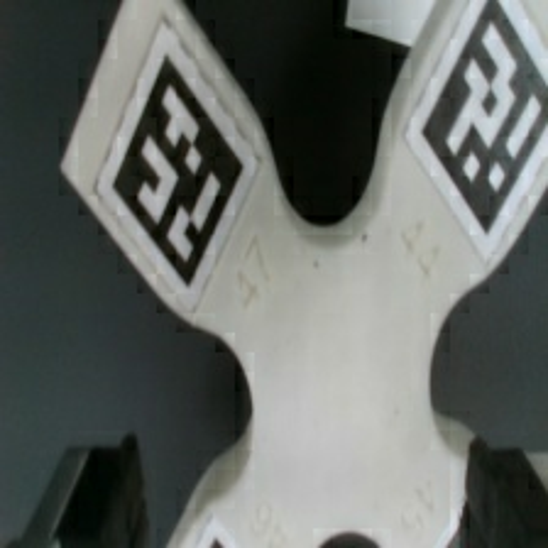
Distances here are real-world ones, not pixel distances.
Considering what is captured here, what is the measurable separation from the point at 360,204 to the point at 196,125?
0.039m

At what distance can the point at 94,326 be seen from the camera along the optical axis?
129 mm

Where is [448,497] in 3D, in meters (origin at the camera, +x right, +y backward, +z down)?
(0.041, -0.093, 0.031)

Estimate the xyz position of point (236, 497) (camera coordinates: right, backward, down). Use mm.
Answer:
(-10, -93, 31)

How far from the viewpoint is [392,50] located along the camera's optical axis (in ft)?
0.380

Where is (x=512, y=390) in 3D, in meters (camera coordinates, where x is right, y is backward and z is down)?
(0.080, -0.132, 0.023)

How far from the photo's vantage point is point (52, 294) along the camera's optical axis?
0.127 m

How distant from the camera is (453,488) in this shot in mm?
92

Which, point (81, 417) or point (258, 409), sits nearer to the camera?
point (258, 409)

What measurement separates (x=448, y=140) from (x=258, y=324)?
4.6 cm

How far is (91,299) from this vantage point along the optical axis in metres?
0.128

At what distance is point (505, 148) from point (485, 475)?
3.7cm

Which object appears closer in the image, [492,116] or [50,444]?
[492,116]

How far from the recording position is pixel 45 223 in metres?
0.124

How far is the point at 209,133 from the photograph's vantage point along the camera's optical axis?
0.082 m

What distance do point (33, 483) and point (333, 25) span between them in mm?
135

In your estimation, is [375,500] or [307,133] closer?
[375,500]

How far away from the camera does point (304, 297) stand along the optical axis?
8.6 cm

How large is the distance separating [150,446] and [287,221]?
0.265 feet

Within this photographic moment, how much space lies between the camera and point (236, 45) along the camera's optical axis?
0.116 metres
